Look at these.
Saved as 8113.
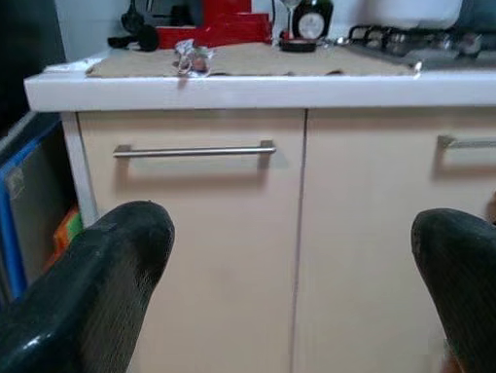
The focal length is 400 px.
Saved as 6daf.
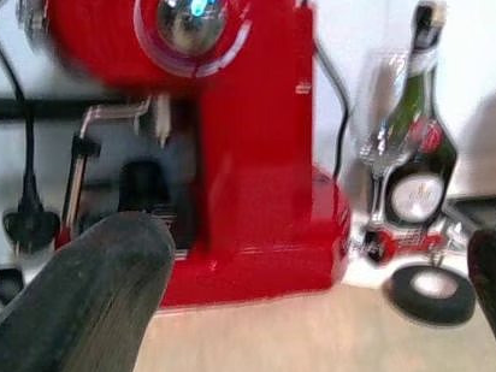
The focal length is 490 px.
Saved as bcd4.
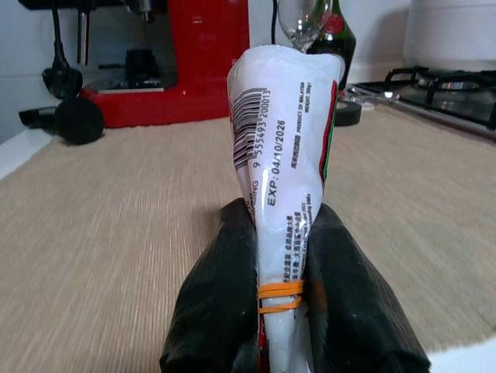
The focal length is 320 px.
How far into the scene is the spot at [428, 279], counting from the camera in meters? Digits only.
0.141
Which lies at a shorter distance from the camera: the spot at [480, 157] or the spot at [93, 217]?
spot at [93, 217]
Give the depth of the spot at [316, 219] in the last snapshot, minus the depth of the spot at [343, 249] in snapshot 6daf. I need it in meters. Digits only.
-0.358
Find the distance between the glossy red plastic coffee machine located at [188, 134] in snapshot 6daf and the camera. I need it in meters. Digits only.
0.402
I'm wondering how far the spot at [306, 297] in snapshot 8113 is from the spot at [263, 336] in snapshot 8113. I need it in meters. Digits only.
0.104
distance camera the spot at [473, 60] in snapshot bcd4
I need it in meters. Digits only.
0.425
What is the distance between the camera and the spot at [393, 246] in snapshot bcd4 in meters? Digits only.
0.161
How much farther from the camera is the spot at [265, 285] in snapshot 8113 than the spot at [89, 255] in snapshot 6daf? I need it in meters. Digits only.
0.555
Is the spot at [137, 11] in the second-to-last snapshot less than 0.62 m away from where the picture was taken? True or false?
true
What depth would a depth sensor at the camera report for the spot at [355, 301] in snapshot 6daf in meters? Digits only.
0.418
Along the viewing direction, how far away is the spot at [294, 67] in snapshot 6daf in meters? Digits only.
0.373
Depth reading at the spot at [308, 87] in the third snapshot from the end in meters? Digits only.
0.495
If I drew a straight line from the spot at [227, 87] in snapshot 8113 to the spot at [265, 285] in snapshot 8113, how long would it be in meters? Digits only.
0.315
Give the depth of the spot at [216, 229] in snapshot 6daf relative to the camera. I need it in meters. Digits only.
0.393
